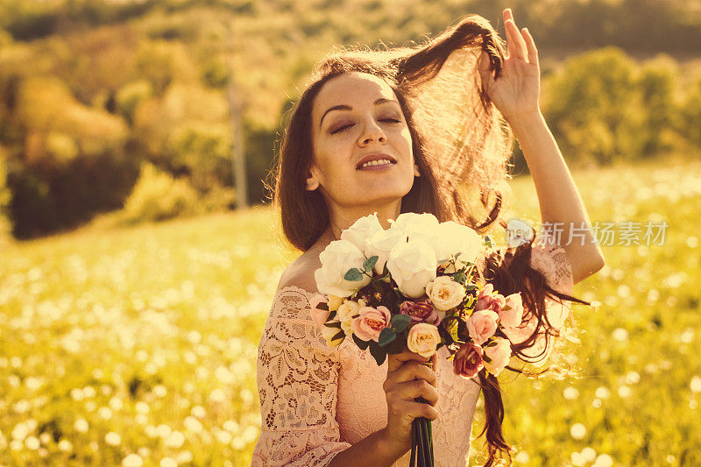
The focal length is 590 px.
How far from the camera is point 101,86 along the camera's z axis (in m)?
61.8

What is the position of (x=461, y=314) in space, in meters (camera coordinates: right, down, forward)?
(0.30, 0.22, 1.60)

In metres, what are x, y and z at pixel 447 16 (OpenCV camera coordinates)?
(11.29, -25.33, 68.38)

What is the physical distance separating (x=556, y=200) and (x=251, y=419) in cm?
274

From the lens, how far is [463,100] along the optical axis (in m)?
2.92

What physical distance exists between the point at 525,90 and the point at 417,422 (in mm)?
1559

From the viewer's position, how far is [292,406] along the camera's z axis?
6.97 feet

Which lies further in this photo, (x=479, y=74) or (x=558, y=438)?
(x=558, y=438)

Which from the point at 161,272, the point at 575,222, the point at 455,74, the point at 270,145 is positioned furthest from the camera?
the point at 270,145

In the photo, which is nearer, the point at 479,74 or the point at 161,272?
the point at 479,74

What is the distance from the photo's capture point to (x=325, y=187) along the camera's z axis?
249 centimetres

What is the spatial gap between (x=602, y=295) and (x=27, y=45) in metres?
75.1

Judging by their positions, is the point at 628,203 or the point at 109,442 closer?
the point at 109,442

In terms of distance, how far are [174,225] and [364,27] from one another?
57.5 meters

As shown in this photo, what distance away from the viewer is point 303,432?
82.5 inches

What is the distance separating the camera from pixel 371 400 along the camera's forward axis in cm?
226

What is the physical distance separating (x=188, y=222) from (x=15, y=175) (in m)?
28.3

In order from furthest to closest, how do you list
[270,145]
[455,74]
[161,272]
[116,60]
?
1. [116,60]
2. [270,145]
3. [161,272]
4. [455,74]

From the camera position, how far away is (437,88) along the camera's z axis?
2.96 m

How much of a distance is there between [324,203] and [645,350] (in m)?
3.32

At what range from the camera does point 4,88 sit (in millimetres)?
51844

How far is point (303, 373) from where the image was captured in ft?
7.02

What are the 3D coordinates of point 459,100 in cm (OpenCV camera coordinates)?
(54, -66, 292)
